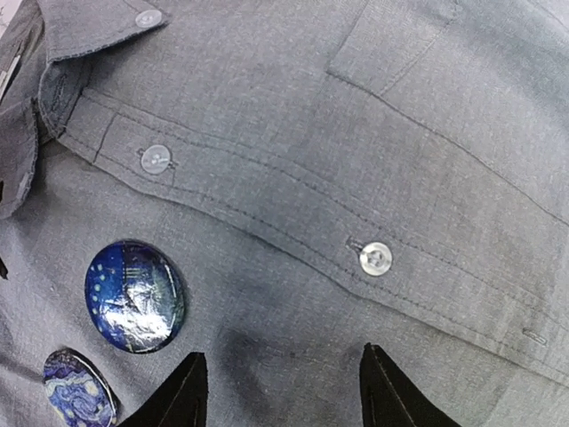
Horizontal direction for moving the pale button at <147, 20> to the garment at <326, 128>? (left/right)
=> right
Toward which side of the frame must the pale button at <147, 20> be moved to get to the white button at <376, 257>? Say left or right.
=> right
In this photo, would you say the white button at <376, 257> is down or up from the garment at <326, 128>?
=> down
In the image, should the pale button at <147, 20> move up or down to reach the white button at <376, 257>?
=> down
